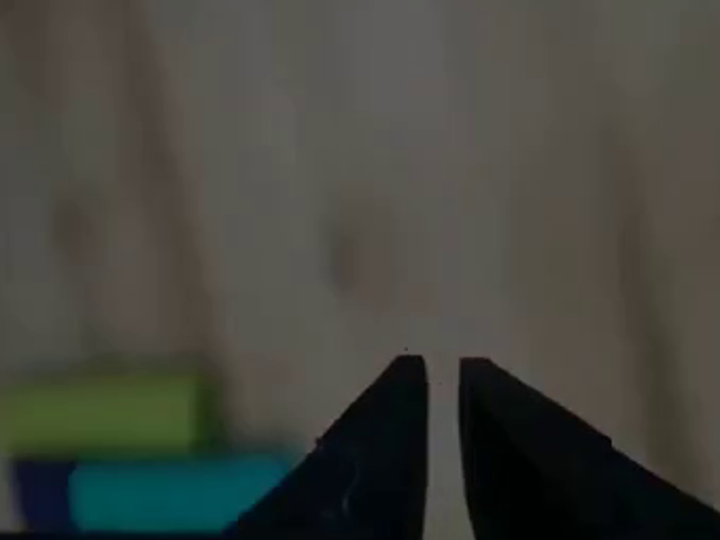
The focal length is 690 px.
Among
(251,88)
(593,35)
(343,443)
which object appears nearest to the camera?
(343,443)

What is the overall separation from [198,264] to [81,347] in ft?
0.177

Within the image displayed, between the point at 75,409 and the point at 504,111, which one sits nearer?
the point at 504,111

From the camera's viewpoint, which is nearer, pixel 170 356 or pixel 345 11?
pixel 345 11

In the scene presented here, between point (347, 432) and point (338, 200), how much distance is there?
14.1 centimetres

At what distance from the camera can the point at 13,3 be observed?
0.743 feet

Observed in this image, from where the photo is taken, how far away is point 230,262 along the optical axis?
222 mm

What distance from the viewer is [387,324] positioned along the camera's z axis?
212mm

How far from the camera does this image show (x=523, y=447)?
2.77 inches

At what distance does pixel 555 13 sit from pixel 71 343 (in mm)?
189

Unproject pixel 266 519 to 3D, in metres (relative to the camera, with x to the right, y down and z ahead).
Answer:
(-0.008, 0.021, 0.058)

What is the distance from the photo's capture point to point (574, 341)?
0.200m

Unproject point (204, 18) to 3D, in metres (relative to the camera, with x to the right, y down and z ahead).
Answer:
(-0.048, -0.078, 0.212)

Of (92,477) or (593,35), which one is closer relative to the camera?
(593,35)

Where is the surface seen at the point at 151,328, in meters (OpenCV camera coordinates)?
(-0.069, 0.019, 0.232)

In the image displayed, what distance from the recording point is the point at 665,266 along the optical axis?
0.191 metres

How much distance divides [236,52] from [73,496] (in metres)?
0.155

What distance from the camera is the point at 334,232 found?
0.696 feet

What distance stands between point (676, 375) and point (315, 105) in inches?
5.20

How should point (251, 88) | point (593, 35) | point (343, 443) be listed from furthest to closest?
point (251, 88), point (593, 35), point (343, 443)

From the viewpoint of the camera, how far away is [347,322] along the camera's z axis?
0.706 ft

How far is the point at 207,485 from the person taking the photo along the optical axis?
0.219 meters

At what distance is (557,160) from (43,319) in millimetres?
179
